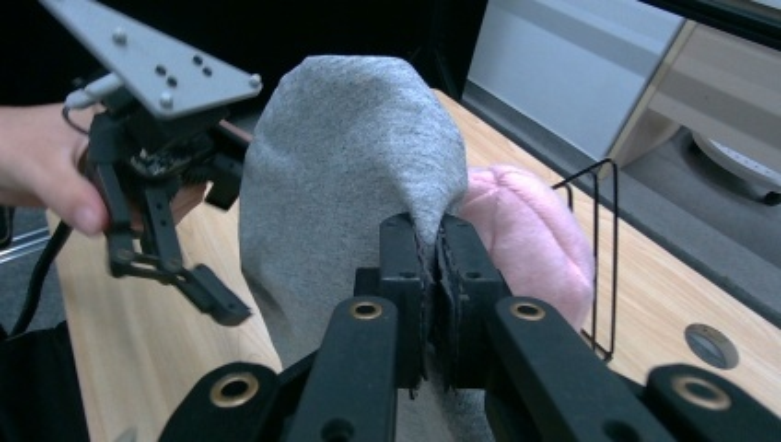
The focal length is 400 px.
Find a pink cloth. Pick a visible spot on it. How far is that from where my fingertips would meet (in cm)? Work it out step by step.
Where the fingertips would meet: at (421, 244), depth ≈ 11.2 cm
Pink cloth: at (518, 216), depth ≈ 23.4 cm
Forward = object depth - fingertip depth = 23.4 - 11.2 = 12.2 cm
Right of the fingertips ≈ 6.6 cm
Down from the fingertips ≈ -0.9 cm
Distance = √(forward² + right² + down²) = √(12.2² + 6.6² + (-0.9)²) = 13.9 cm
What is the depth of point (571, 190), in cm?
55.9
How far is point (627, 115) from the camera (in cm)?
135.5
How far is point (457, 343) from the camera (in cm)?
7.8
